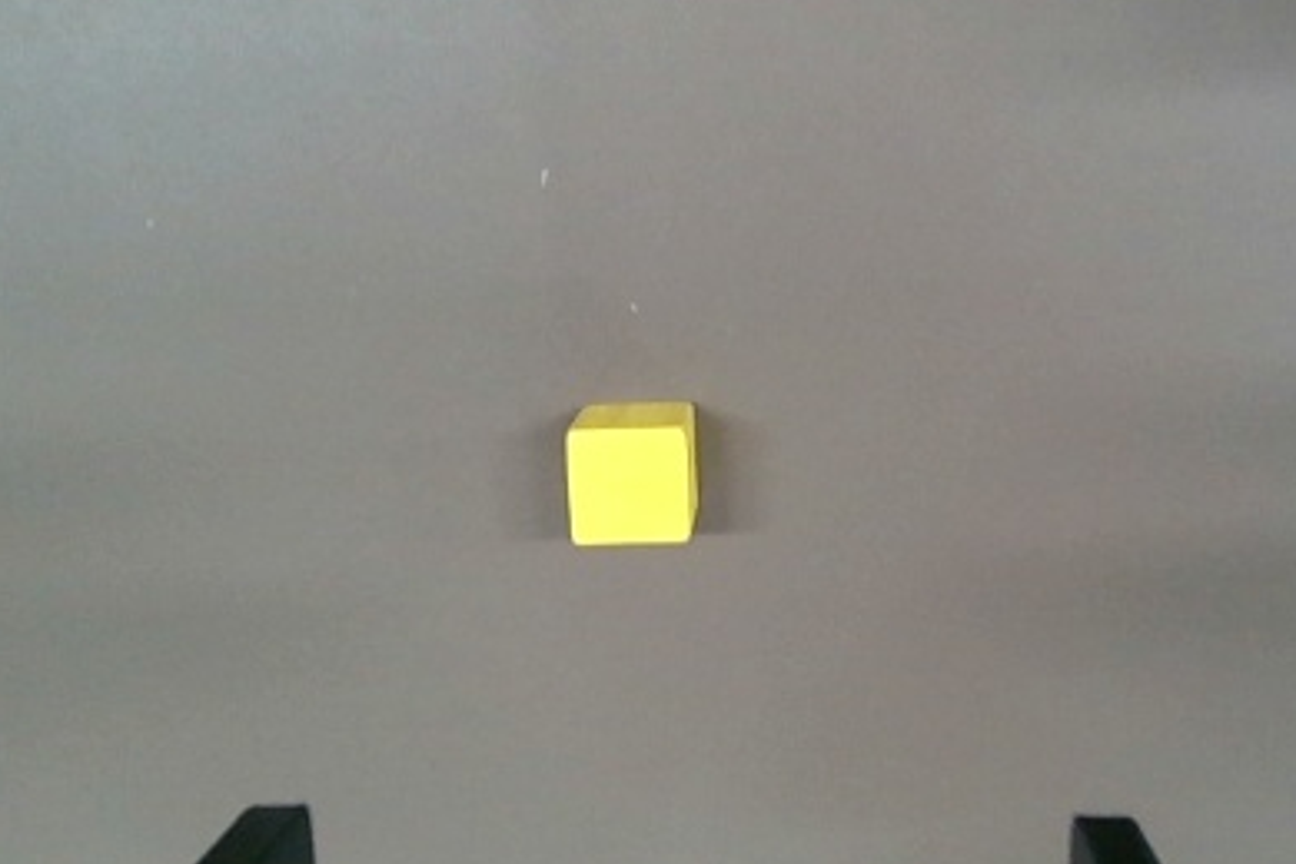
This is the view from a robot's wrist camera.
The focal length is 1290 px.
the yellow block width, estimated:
5.5 cm
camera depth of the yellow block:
52.7 cm
